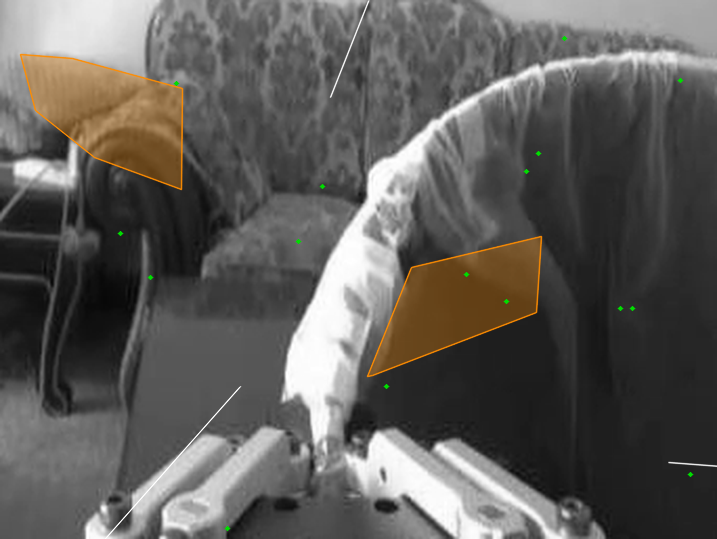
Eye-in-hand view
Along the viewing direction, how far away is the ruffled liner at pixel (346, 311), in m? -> 0.21 metres
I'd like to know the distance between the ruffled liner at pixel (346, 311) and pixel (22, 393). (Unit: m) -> 2.02 metres
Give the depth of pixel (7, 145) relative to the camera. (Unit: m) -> 2.05 metres
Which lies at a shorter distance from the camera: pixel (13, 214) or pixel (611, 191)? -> pixel (611, 191)
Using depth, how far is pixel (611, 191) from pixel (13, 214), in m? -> 1.85 metres
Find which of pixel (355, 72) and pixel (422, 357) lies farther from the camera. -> pixel (355, 72)
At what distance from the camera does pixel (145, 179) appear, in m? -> 1.75 metres
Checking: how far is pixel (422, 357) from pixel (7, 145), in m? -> 2.15 metres
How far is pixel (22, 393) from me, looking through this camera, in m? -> 1.95 metres
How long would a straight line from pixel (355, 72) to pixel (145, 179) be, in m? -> 0.95 metres
